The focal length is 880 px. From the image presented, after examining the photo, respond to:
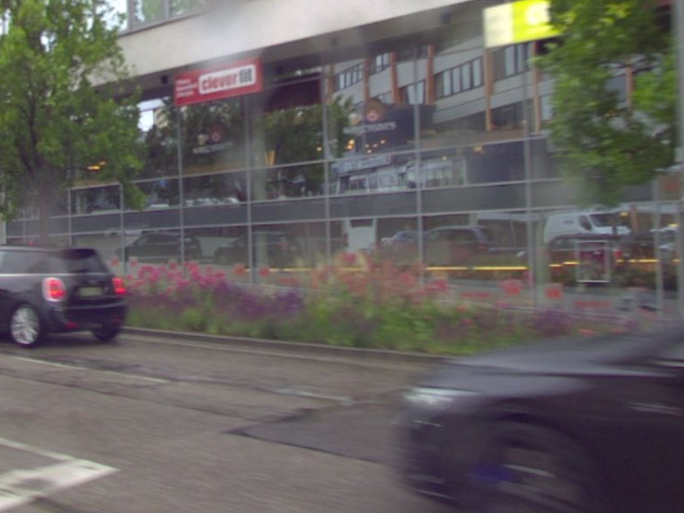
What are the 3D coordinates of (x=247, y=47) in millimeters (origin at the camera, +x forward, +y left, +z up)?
(23453, 2485, 5434)

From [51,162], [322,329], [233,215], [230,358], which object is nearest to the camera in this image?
[322,329]

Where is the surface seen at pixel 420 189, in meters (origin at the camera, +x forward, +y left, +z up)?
(22.95, -1.86, 1.63)

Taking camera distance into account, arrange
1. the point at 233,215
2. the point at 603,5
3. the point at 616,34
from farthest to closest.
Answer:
the point at 233,215 → the point at 616,34 → the point at 603,5

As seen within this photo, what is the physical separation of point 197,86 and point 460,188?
25.4ft

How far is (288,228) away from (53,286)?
15669 mm

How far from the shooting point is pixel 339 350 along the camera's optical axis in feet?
38.5

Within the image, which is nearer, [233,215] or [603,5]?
[603,5]

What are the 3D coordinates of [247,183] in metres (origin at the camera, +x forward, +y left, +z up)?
(31.54, 3.33, 2.52)

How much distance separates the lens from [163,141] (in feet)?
91.5

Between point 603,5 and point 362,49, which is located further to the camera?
point 362,49

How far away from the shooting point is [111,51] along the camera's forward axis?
23.0 metres

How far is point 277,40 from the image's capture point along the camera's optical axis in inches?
905

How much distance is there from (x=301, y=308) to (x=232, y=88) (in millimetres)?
12483

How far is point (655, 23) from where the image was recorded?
1550 centimetres

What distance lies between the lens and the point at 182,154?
27.1 metres

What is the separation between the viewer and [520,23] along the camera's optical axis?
19.9 metres

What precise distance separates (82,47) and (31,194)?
19.9ft

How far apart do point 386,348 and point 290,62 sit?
620 inches

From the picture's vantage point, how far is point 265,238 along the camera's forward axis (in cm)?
2598

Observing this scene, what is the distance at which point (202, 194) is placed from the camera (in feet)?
107

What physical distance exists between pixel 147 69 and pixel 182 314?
14.0 metres

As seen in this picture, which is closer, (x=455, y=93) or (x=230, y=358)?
(x=230, y=358)
